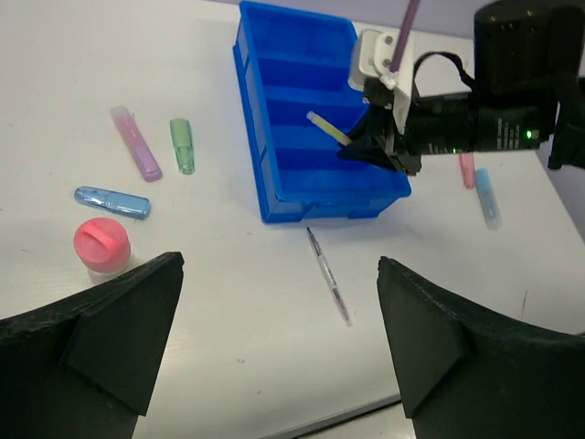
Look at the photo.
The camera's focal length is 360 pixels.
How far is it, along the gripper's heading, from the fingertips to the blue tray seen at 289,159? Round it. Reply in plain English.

The forward offset of the blue tray seen at 289,159 from the gripper's fingertips along the approach axis is 31 cm.

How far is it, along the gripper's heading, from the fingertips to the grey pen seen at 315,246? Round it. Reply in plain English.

The forward offset of the grey pen seen at 315,246 from the gripper's fingertips along the approach axis is 21 cm.

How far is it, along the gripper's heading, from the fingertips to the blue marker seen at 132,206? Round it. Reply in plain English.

The forward offset of the blue marker seen at 132,206 from the gripper's fingertips along the approach axis is 21 cm.

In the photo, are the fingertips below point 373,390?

No.

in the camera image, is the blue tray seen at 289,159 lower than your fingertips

No.

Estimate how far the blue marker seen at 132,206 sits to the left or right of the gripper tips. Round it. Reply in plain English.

To be in line with the blue marker seen at 132,206, the fingertips should slide 19 cm left.

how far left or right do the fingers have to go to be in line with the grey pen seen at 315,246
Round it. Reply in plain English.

Taken left-right from the claw, the grey pen seen at 315,246 is located 4 cm right.

